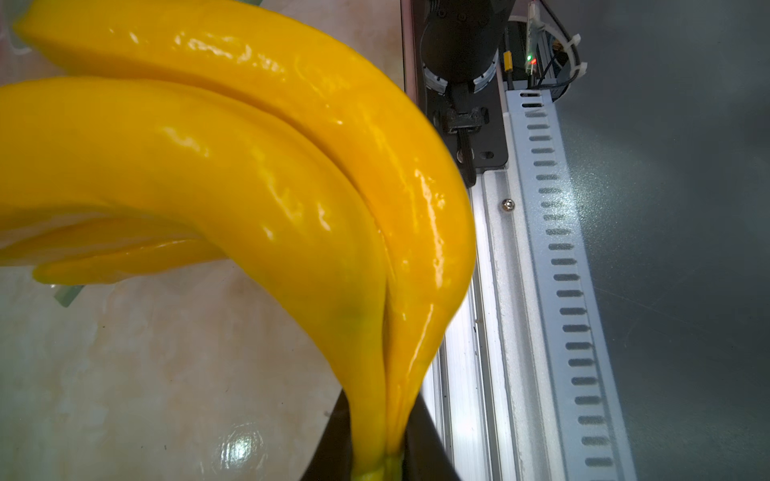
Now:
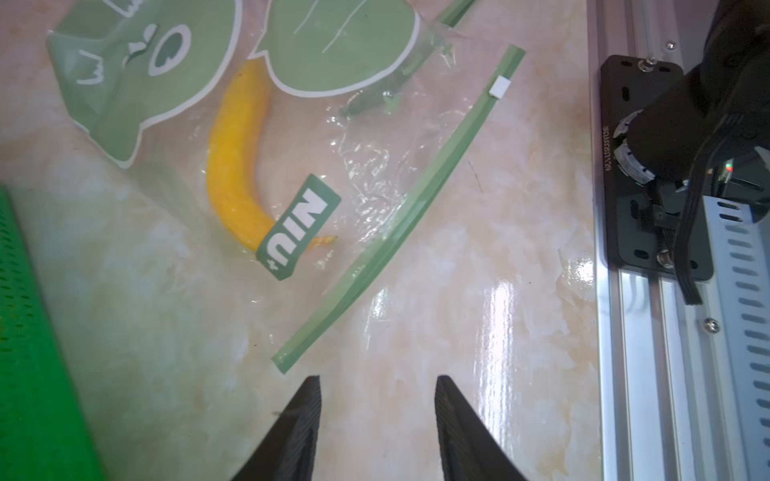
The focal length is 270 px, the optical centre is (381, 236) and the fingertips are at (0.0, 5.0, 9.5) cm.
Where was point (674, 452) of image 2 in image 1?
[484, 343]
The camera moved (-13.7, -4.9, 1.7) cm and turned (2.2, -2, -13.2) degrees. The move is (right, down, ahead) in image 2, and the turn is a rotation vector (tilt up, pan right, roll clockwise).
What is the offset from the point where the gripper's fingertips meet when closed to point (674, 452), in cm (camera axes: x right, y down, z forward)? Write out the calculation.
Same point in image 1: (484, 343)
Lens distortion: small
With the camera's turn undone = (484, 343) rotated by (-2.2, 2, 13.2) degrees = (467, 379)
Disparity in x = 467 − 674 = -207 px
Pixels from centre = 467 − 381 = 86 px
Depth = (focal length × move right − pixels from centre × move ahead) ÷ disparity = (270 × (-13.7) − 86 × 1.7) ÷ (-207) = (-3699 − 146.2) ÷ (-207) = -3845.2 ÷ (-207) = 18.6 cm
Right of the camera ≈ 20.3 cm
Down from the camera ≈ 14.0 cm
From the fingertips = (right, down, depth) − fingertips = (20.3, 14.0, 18.6) − (0.0, 5.0, 9.5) = (20.3, 9.0, 9.1) cm
Between the fingers? no
